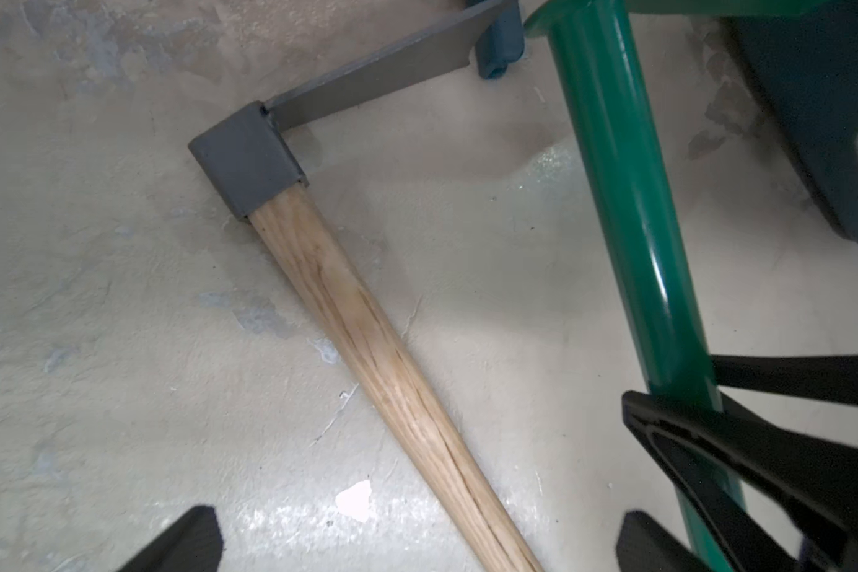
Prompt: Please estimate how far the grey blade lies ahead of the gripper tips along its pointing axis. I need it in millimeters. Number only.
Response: 127

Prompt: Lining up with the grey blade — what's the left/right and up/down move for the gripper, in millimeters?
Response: right by 1, then up by 94

